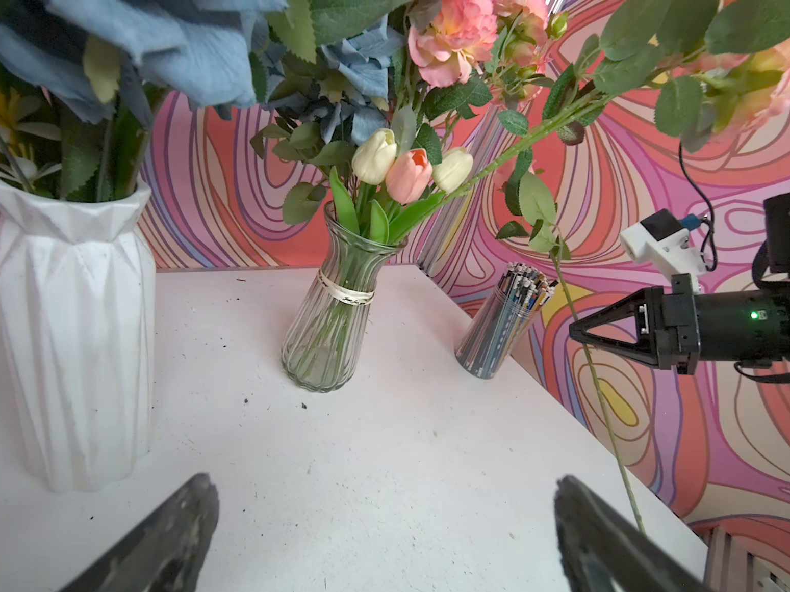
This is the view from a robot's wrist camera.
> If you spun the picture half a turn, which of the white vase or the green leaf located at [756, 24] would sit higher in the frame?
The white vase.
> Which edge of the white vase, left or right as the camera sees it, should a person grab to hold it at the end nearest the gripper?
Right.
> To reach the white vase starting at the green leaf, which would be the wrong way to move in the image, left or right?
Right.
> Assuming grippers parked at each side edge of the image and the closer one picks things up, will the left gripper pick up the green leaf?
No.
